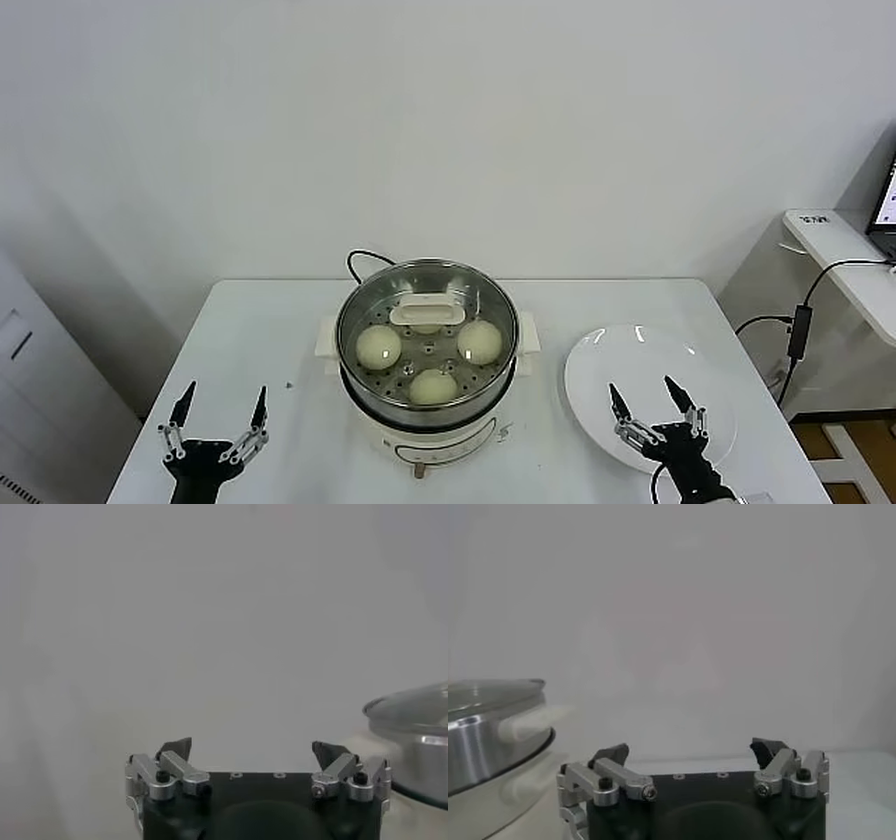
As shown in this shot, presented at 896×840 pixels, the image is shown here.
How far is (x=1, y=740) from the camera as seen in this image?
67.8cm

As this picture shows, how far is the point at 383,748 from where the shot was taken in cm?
30.2

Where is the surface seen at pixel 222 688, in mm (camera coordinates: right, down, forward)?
(-3, 33, 628)

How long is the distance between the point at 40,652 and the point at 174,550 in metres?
0.363

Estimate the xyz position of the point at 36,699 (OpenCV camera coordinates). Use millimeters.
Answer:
(-409, 61, 666)

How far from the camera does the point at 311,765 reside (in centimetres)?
62.2

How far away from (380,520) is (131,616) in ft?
1.778

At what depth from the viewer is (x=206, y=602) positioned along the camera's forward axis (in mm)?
623

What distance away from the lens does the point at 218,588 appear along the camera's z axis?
2.032 ft

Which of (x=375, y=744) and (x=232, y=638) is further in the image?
(x=232, y=638)

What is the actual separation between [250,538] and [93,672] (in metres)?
0.431

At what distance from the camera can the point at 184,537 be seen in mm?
622

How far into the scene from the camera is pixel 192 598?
625 mm

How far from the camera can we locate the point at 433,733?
10.21 inches

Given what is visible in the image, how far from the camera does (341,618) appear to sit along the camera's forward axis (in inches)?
23.62

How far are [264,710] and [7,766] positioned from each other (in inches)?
22.88

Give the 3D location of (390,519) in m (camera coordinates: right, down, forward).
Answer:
(0.332, -0.303, 0.581)

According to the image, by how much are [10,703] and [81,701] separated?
0.162m

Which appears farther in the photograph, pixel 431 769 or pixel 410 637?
pixel 410 637

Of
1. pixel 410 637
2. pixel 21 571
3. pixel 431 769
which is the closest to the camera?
pixel 431 769

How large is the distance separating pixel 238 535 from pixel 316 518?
16.0 cm

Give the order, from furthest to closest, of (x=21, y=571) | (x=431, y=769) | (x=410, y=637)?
(x=21, y=571), (x=410, y=637), (x=431, y=769)

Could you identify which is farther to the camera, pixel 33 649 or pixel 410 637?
pixel 33 649
